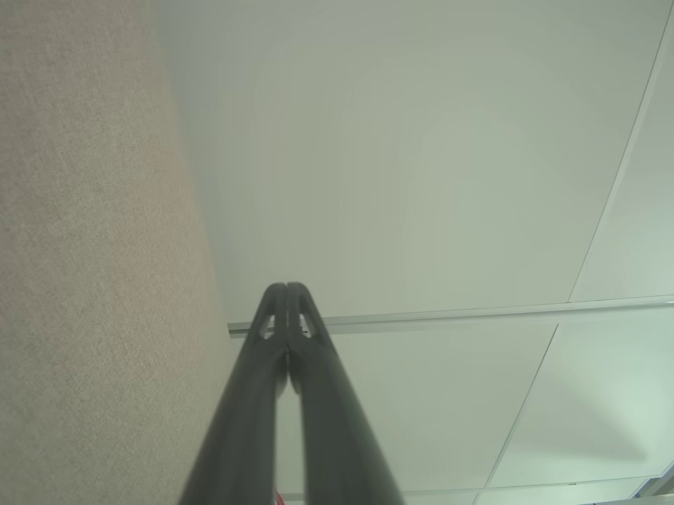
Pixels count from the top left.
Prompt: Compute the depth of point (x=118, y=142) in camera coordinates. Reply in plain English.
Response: The camera is 246 mm from point (x=118, y=142).

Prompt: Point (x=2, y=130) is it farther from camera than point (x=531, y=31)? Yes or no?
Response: No

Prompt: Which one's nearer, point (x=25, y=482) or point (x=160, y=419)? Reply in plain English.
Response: Point (x=25, y=482) is nearer the lens.

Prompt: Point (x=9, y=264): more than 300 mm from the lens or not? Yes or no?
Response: No

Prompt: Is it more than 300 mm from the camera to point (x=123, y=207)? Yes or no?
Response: No

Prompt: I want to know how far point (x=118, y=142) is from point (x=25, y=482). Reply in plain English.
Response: Straight line: 226 mm.

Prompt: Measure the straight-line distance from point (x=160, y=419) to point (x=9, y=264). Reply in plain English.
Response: The distance is about 194 mm.

